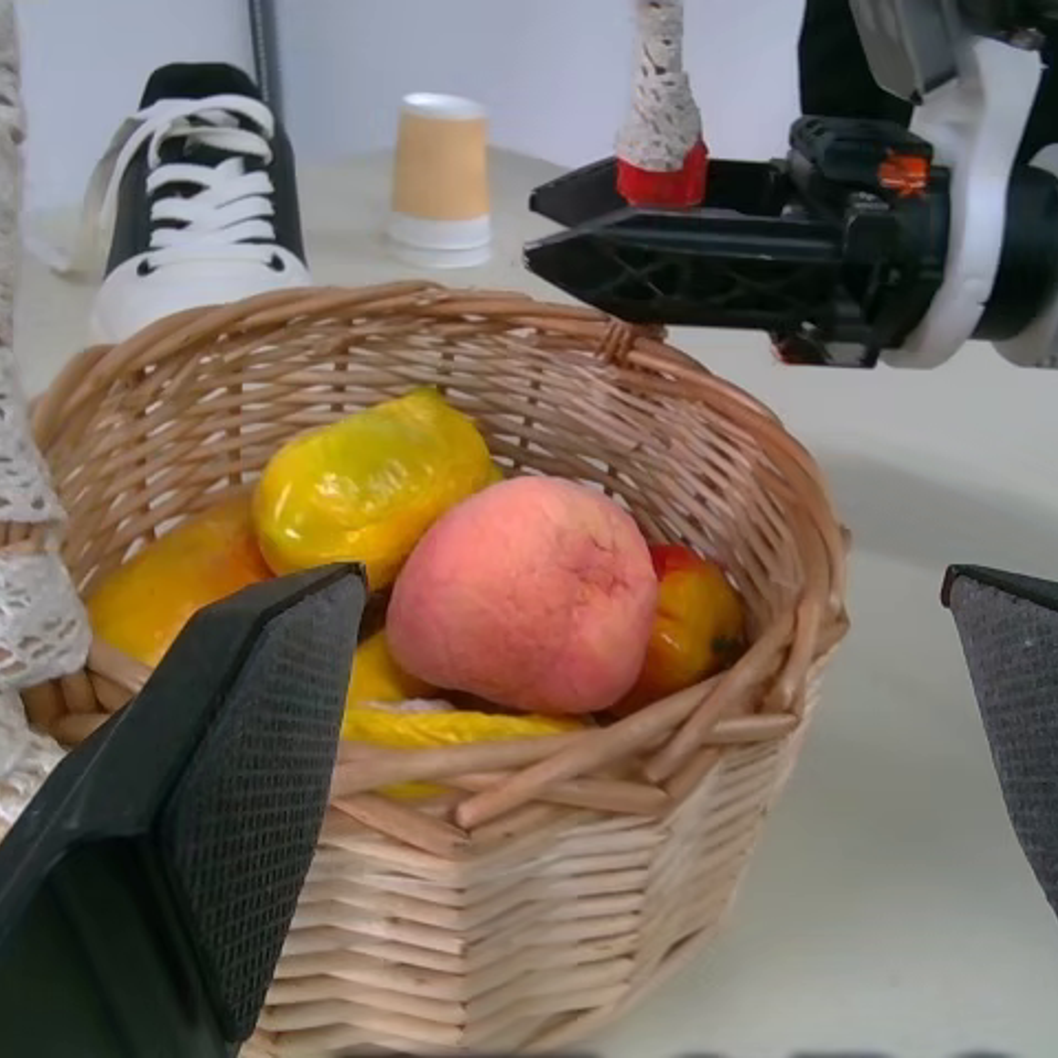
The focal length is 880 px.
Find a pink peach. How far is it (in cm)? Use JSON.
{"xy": [521, 607], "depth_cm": 19.5}
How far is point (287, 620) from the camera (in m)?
0.081
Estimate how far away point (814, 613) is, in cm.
16.9
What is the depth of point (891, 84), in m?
0.206
